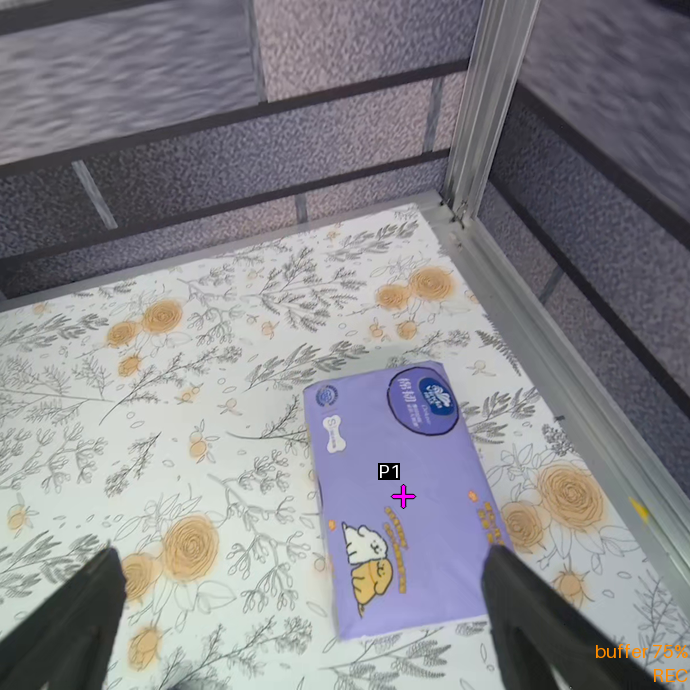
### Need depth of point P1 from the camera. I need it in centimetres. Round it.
21 cm

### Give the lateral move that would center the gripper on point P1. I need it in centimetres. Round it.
6 cm to the right

